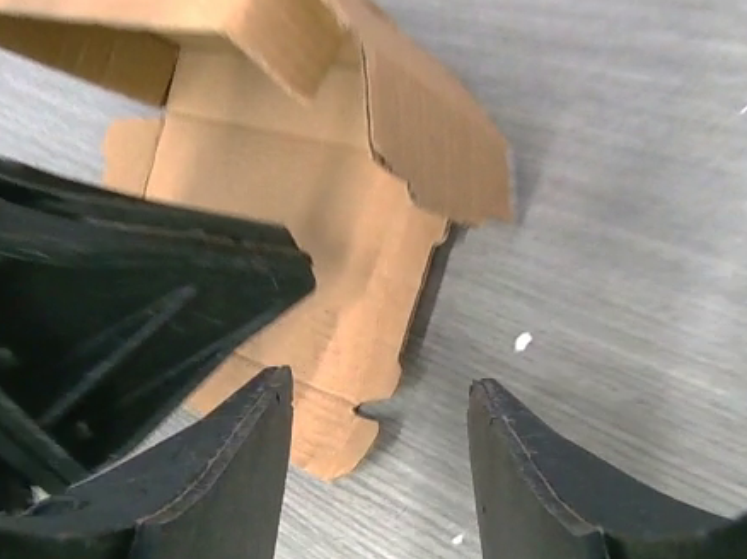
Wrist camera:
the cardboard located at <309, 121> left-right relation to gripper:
left
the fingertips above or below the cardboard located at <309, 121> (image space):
below
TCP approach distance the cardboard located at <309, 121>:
5 in
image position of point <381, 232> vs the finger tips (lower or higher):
higher
